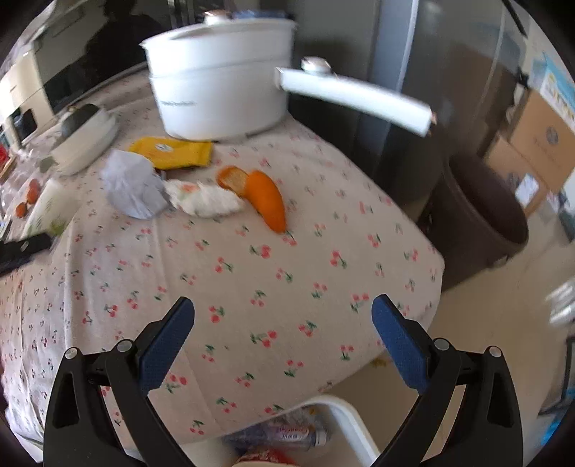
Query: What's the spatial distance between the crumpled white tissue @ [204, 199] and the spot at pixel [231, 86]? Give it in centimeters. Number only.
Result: 15.3
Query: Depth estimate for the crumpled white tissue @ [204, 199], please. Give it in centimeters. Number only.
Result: 19.4
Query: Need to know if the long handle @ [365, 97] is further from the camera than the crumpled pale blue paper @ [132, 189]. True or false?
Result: true
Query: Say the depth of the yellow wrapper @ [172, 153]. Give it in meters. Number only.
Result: 0.253
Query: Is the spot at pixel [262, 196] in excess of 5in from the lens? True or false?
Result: true
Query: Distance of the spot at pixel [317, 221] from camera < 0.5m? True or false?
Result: true
